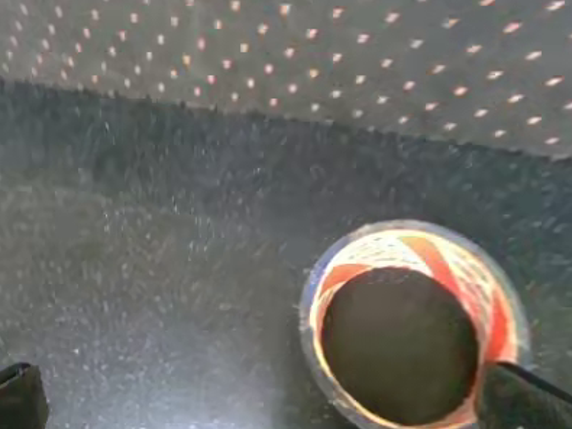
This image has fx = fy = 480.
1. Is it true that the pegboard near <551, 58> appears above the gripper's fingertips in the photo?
yes
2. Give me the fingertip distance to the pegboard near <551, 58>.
20.3 cm
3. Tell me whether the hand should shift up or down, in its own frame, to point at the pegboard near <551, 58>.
up
